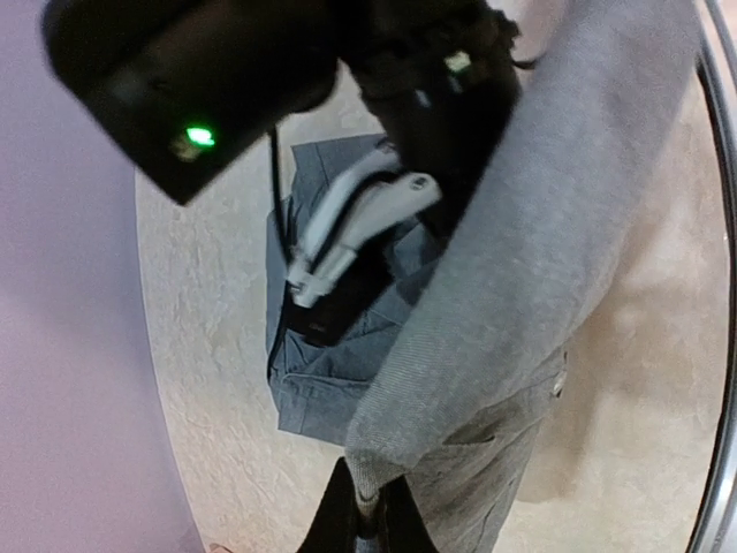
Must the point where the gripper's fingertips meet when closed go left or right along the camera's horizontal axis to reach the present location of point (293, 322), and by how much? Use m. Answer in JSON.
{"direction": "left", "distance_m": 0.032}

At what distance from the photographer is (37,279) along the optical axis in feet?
1.430

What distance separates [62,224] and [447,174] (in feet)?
1.956

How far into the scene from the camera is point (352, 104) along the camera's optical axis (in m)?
0.310

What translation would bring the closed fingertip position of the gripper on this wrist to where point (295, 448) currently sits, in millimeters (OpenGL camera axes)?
(-76, -138, -293)

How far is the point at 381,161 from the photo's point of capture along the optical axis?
0.159 meters

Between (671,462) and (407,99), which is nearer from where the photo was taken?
(407,99)

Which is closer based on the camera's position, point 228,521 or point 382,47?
point 382,47

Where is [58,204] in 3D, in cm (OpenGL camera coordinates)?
(-46.9, 10.1, -46.5)

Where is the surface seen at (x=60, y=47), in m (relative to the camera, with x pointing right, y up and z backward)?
(-0.060, 0.044, -0.052)

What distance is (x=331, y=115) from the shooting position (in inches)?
12.74

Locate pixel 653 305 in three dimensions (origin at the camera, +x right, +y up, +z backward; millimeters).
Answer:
(179, -22, -199)

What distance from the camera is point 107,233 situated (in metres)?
0.533

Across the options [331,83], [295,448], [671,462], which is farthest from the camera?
[295,448]

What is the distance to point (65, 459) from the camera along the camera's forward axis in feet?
1.422

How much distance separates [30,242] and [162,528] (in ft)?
1.764

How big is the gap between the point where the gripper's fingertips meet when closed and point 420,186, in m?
0.098

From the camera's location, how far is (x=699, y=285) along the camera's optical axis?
18.0cm

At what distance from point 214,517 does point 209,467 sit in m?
0.115

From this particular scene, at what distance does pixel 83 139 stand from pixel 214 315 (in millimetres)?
385

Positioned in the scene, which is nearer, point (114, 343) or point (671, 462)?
point (671, 462)

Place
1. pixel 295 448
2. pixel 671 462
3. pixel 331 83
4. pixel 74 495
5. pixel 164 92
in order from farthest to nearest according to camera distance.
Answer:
pixel 74 495 > pixel 295 448 > pixel 671 462 > pixel 331 83 > pixel 164 92

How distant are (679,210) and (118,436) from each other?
2.452 ft

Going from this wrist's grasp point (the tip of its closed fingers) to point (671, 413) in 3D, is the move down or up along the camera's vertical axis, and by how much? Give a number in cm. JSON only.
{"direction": "down", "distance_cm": 4.1}

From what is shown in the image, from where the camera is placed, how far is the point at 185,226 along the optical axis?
46.5cm

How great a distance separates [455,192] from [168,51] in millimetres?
104

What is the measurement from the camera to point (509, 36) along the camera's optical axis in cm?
11.8
